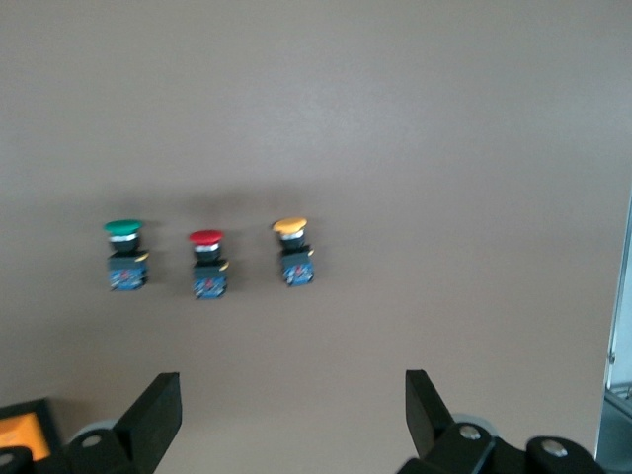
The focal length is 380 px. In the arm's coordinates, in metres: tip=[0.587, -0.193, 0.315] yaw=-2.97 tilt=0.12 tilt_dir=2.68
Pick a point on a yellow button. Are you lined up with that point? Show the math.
Yellow button: pixel (292, 224)
Going straight down, the gripper lands at: (281, 241)
Gap right in the image: about 0.014 m
Gap up in the image: about 0.021 m
Image right, in the arm's axes = (cos(yaw), sin(yaw)) = (cos(-2.97), sin(-2.97)) = (-0.985, -0.171)
Image up, in the arm's axes = (-sin(yaw), cos(yaw)) = (0.171, -0.985)
Move = gap right * image right + gap up * image up = 0.014 * (-0.985, -0.171) + 0.021 * (0.171, -0.985) = (-0.010, -0.023) m
New position = tip + move = (0.587, -0.193) + (-0.010, -0.023) = (0.577, -0.216) m
Length of the move = sqrt((-0.010)^2 + (-0.023)^2) = 0.025 m
Lined up (within 0.02 m)? 0.025 >= 0.02, so no
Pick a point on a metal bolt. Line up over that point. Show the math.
Metal bolt: pixel (551, 446)
Going straight down, the gripper lands at: (281, 241)
Gap right in the image: about 0.061 m
Gap up in the image: about 0.020 m (measured parallel to the ground, though from here the point appears below the landing spot)
Image right, in the arm's axes = (cos(yaw), sin(yaw)) = (cos(-2.97), sin(-2.97)) = (-0.985, -0.171)
Image up, in the arm's axes = (-sin(yaw), cos(yaw)) = (0.171, -0.985)
Move = gap right * image right + gap up * image up = 0.061 * (-0.985, -0.171) + 0.020 * (0.171, -0.985) = (-0.057, -0.030) m
New position = tip + move = (0.587, -0.193) + (-0.057, -0.030) = (0.530, -0.223) m
Length of the move = sqrt((-0.057)^2 + (-0.030)^2) = 0.064 m
Lined up to begin with (within 0.02 m)? 0.064 >= 0.02, so no
